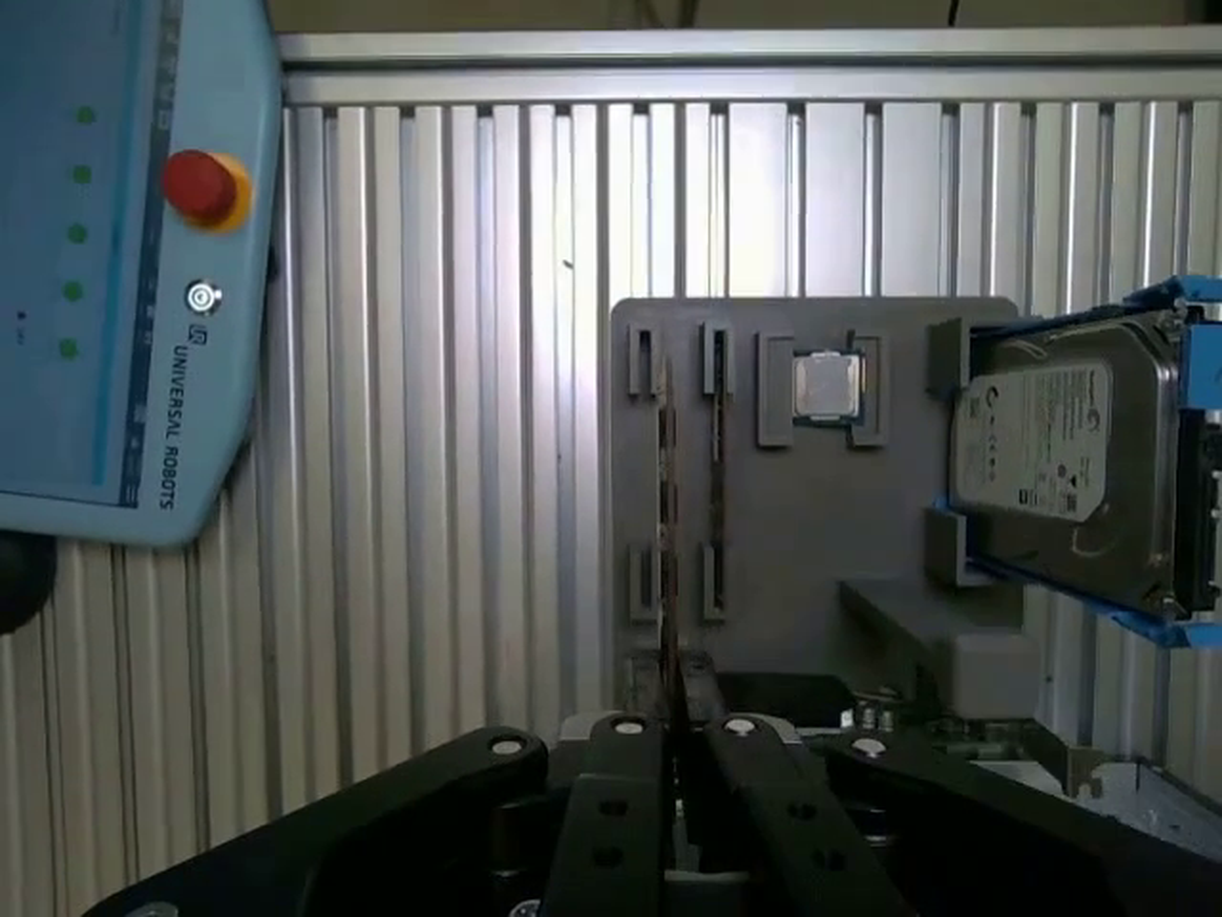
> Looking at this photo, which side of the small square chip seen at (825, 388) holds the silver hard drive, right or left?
right
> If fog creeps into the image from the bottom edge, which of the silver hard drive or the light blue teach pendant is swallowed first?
the silver hard drive
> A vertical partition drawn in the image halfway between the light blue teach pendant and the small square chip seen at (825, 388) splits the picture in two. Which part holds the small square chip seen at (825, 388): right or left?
right
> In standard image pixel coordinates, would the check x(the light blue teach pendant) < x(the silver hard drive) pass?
yes
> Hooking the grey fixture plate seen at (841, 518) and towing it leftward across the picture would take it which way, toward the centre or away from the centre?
toward the centre
